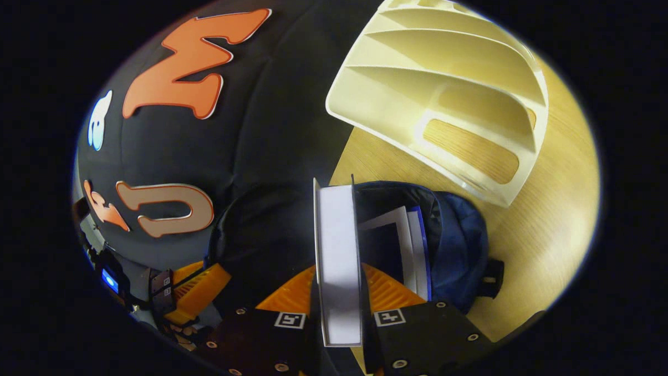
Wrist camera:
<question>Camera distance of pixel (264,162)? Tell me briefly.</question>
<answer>Depth: 449 millimeters.</answer>
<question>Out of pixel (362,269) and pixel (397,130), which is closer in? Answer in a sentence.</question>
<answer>Pixel (362,269) is the nearer one.</answer>
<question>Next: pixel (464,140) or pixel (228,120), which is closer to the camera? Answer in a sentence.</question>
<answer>It looks like pixel (464,140) is nearer.</answer>
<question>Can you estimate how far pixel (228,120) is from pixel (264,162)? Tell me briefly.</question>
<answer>Around 167 millimeters.</answer>
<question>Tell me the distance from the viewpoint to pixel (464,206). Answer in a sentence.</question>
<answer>The depth is 193 millimeters.</answer>
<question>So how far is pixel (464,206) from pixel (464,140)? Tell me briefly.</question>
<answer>111 millimeters or so.</answer>
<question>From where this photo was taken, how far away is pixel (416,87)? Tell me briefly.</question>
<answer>Roughly 229 millimeters.</answer>
